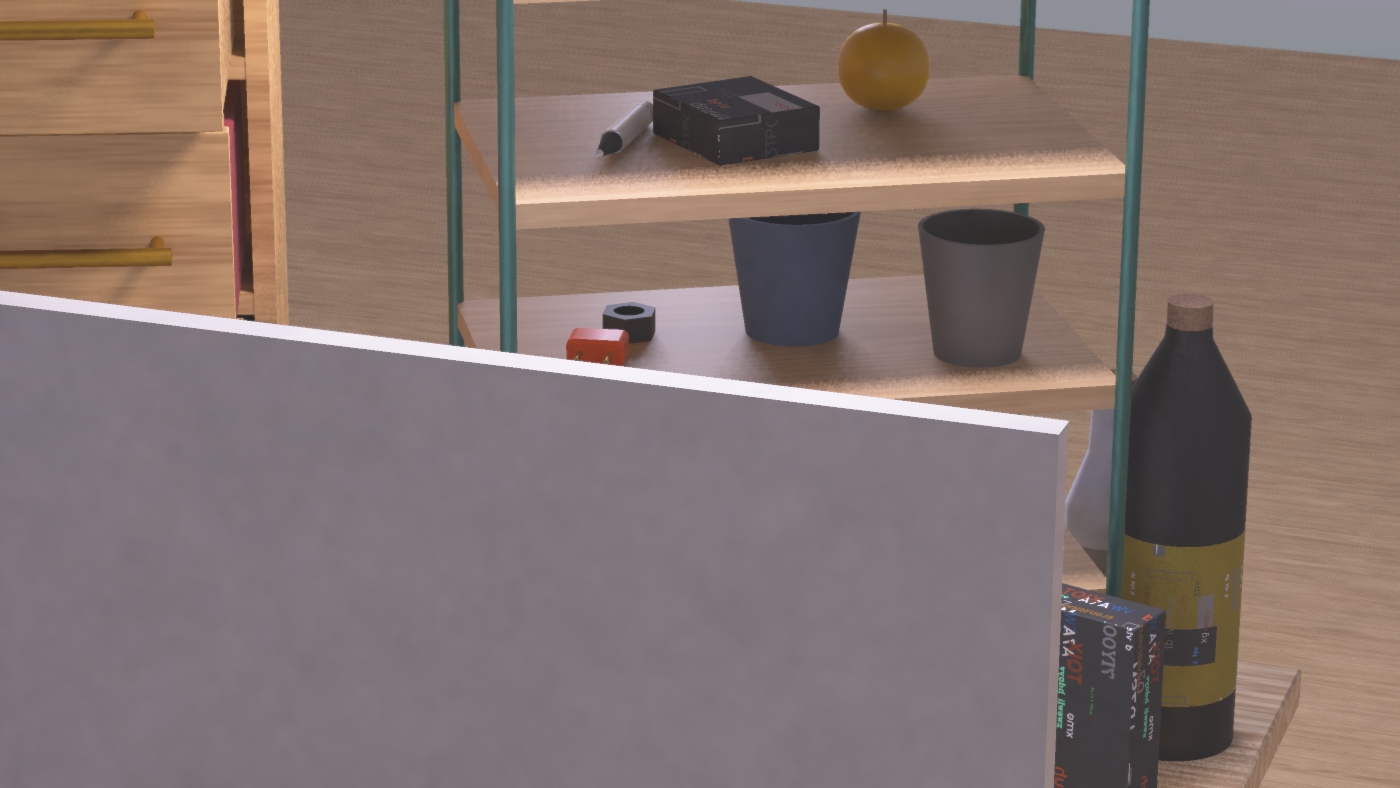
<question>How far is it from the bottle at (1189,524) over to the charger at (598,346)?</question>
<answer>0.41 m</answer>
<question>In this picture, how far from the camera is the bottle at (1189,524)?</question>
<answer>2.47 m</answer>
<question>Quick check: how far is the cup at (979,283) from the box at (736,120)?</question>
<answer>0.19 m</answer>
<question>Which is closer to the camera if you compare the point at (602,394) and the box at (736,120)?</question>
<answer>the point at (602,394)</answer>
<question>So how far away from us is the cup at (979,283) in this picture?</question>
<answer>2.37 m</answer>
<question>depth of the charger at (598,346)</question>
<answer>2.38 m</answer>
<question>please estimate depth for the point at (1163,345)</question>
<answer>2.47 m</answer>
